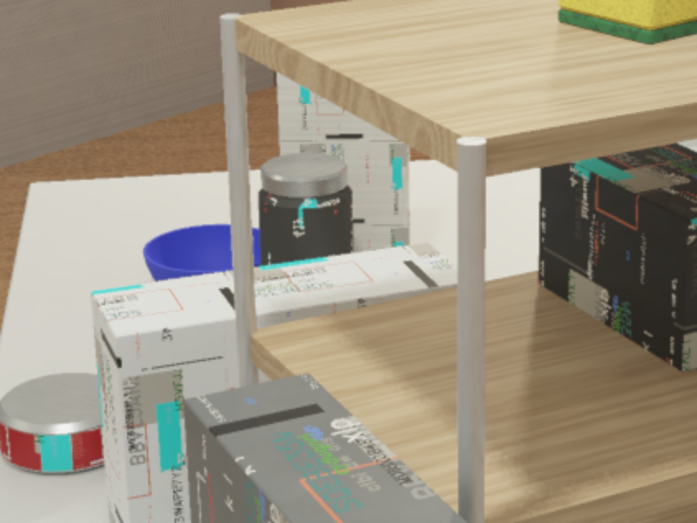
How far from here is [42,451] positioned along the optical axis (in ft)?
3.557

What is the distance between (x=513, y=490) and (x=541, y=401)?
3.29 inches

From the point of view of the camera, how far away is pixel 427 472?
722 millimetres

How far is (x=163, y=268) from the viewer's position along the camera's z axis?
4.286 feet

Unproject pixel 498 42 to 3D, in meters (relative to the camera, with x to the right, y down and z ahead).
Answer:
(0.064, -0.094, 0.750)

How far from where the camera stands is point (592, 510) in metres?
0.699

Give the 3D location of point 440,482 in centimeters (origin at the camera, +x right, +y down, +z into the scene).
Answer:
(3.8, 9.0, 71.4)

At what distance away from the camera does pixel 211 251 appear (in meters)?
1.392

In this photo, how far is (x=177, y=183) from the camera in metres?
1.623

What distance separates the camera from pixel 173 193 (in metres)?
1.596

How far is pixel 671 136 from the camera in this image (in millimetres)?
657

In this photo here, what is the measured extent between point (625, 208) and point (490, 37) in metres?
0.119

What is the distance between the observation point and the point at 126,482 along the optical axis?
0.941 m

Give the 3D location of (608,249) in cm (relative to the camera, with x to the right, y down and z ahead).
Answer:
(12.5, -0.6, 84.3)

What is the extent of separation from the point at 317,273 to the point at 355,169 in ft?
1.093
